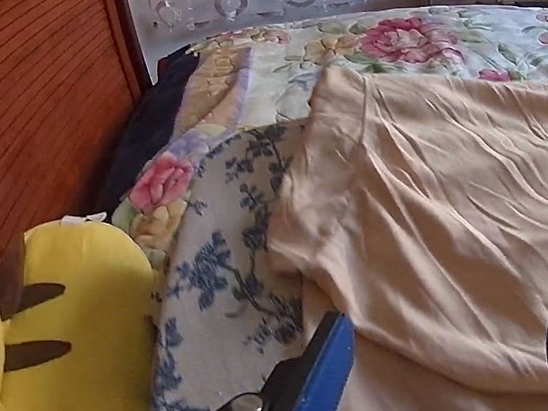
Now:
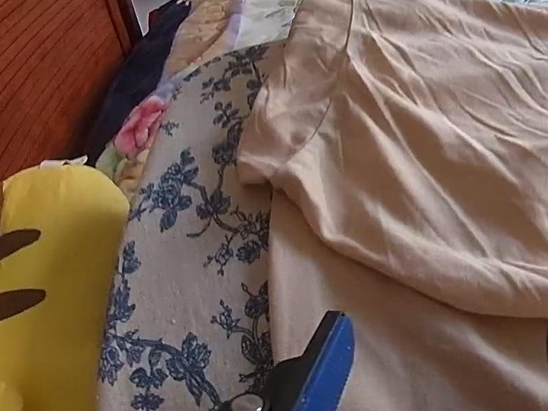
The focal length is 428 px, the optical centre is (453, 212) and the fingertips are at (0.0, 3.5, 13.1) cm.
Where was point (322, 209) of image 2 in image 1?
[349, 299]
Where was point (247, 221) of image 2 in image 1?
[281, 305]
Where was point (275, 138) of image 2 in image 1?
[303, 230]
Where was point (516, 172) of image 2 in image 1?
[517, 265]
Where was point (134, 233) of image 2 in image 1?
[174, 310]
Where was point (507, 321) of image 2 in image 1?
[510, 396]
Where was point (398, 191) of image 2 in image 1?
[416, 283]
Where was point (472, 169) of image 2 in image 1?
[479, 263]
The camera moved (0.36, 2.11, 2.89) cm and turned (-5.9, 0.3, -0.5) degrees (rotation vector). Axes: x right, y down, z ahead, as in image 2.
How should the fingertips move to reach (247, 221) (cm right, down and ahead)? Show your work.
Same point in image 1: (281, 305)
Lens distortion: too large to triangulate
Estimated depth ≈ 17.3 cm
Right of the camera ≈ -9.0 cm
Down from the camera ≈ 0.4 cm
From the fingertips = (right, down, depth) − fingertips = (-9.0, 0.4, 17.3) − (0.0, 3.5, 13.1) = (-9.0, -3.1, 4.2) cm
If I closed now, would that point be between the fingertips? no
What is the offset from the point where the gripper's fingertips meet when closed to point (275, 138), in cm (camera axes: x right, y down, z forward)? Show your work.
Same point in image 1: (303, 230)
Lens distortion: too large to triangulate
Estimated depth ≈ 18.4 cm
Right of the camera ≈ -8.2 cm
Down from the camera ≈ -3.4 cm
From the fingertips = (right, down, depth) − fingertips = (-8.2, -3.4, 18.4) − (0.0, 3.5, 13.1) = (-8.2, -6.9, 5.3) cm
If I closed now, would that point be between the fingertips? no
